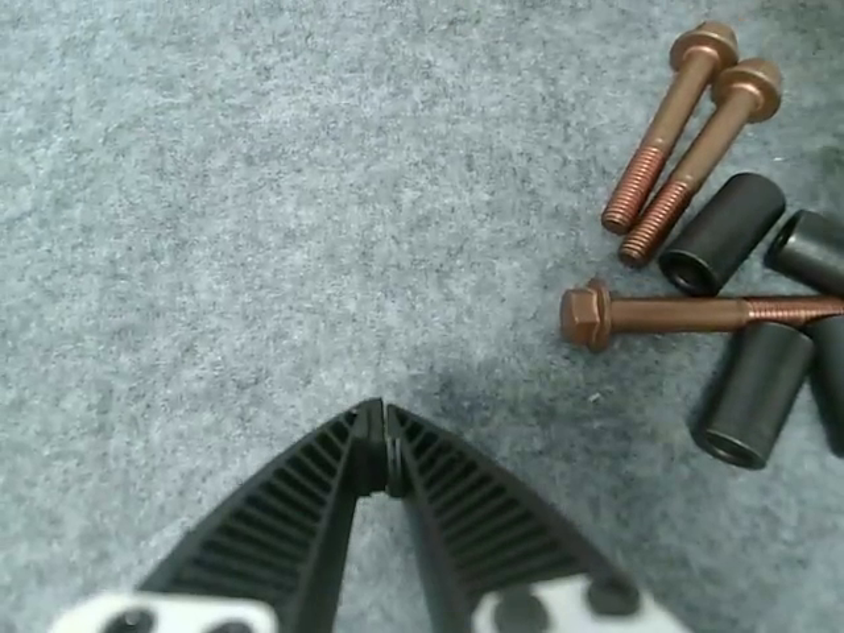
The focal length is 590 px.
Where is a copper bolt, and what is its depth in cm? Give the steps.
Location: (745, 91)
Opposite edges: (625, 237), (773, 64)
Size in the image = √((773 − 625)² + (237 − 64)²) = 228 px
Real size ≈ 6.8 cm
Distance = focal length × real size / size in the image = 590 × 6.8 / 228 = 17.6 cm
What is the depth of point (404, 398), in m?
0.168
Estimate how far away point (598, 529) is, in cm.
15.1
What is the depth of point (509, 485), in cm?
9.9
